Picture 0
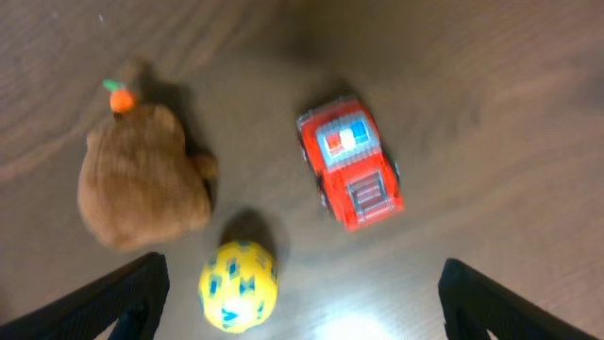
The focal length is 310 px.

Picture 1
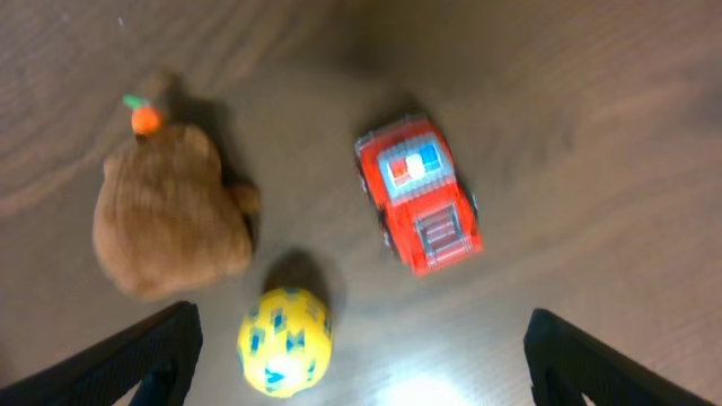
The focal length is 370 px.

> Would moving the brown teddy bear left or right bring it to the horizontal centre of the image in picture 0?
right
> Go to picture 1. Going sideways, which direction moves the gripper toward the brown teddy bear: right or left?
left
